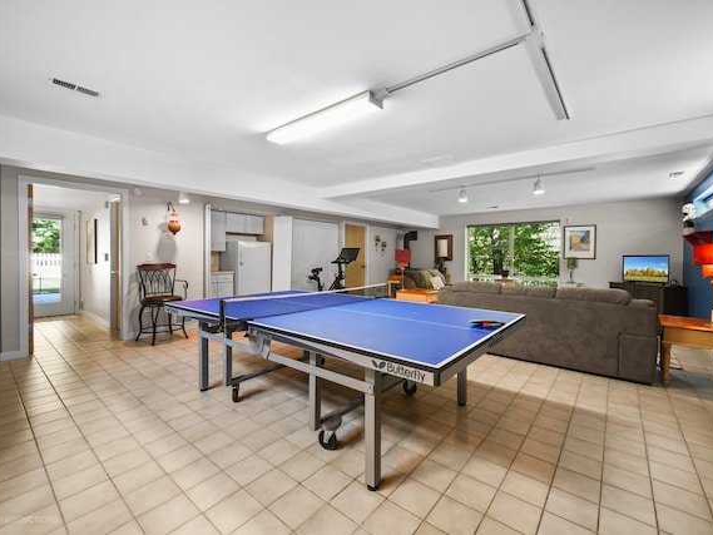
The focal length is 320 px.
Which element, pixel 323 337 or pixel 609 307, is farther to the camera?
pixel 609 307

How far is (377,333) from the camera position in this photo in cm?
197

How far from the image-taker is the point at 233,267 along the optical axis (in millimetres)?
6075

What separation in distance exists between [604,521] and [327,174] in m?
4.86

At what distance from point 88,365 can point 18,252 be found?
165 centimetres

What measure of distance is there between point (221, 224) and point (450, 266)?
6.50 m

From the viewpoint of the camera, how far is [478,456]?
2.03 m

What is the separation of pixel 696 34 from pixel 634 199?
633cm

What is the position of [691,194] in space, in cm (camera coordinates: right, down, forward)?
(616, -134, 577)

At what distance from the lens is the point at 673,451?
207 cm

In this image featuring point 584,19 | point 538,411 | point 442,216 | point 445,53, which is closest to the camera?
point 584,19

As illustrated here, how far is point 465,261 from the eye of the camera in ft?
30.8

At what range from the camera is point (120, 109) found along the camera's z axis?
297cm

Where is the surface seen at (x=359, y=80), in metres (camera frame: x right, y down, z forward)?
(0.02, -1.39, 2.41)

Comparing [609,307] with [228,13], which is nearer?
[228,13]

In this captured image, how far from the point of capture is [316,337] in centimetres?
184

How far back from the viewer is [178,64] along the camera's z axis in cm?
226

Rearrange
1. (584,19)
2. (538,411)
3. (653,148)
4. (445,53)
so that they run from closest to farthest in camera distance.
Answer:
(584,19) → (445,53) → (538,411) → (653,148)

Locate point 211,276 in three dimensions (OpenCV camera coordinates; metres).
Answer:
(-2.55, 0.15, 5.78)

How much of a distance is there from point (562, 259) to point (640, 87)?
20.5ft

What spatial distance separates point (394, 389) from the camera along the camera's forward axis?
3.09 meters

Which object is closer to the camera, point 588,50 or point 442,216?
point 588,50

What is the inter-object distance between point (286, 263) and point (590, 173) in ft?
17.7
